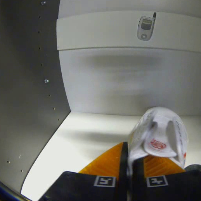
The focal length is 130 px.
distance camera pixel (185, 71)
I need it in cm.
18 centimetres.

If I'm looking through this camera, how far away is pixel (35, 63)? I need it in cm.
18 centimetres.

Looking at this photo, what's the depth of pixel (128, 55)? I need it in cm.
19 centimetres.

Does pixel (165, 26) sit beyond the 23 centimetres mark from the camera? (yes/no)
No.

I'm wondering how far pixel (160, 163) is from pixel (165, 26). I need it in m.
0.21 metres.

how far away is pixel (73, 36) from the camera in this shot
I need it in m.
0.20 metres.

